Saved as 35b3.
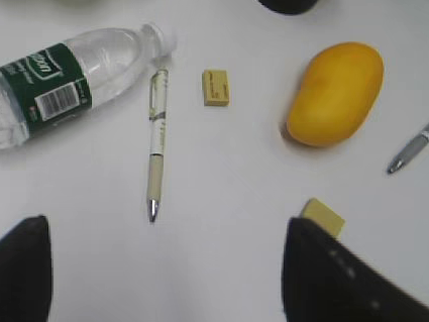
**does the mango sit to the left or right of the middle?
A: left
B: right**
B: right

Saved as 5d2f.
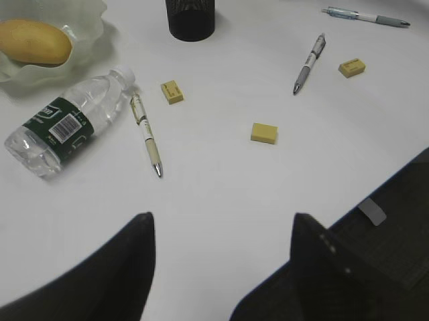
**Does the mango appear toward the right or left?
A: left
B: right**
A: left

